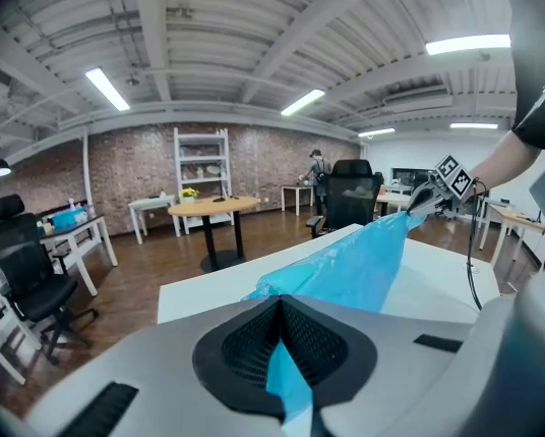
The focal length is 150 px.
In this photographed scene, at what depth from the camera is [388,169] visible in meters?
4.698

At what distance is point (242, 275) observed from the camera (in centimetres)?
37.9

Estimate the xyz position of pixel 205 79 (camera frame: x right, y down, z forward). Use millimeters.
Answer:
(-1294, -2645, 2210)

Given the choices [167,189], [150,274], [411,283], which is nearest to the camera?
[411,283]

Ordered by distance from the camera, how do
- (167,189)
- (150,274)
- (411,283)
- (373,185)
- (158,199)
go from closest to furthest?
1. (411,283)
2. (373,185)
3. (150,274)
4. (158,199)
5. (167,189)

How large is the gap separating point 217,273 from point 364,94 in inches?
170.82

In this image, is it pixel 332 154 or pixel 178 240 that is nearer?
pixel 178 240

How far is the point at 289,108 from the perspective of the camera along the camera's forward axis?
2719 mm

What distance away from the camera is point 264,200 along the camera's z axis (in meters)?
4.198

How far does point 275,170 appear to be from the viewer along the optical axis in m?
4.161

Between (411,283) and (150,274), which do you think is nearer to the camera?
(411,283)

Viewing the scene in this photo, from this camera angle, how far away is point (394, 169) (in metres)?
4.554

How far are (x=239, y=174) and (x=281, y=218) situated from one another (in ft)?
4.913

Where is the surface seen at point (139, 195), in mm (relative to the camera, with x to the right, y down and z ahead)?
(-2856, -493, 2709)

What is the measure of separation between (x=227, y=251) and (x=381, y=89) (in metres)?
4.398

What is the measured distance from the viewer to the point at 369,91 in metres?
2.447

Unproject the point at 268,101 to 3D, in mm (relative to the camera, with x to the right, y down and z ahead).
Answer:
(-104, -2948, 3315)

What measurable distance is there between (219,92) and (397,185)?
501.7 cm

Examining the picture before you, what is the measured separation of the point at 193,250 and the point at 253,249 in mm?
930

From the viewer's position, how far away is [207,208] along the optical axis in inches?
55.18

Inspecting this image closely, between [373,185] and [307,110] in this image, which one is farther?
[307,110]

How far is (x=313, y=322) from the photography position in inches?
2.90

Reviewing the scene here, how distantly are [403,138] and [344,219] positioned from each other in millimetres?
5258
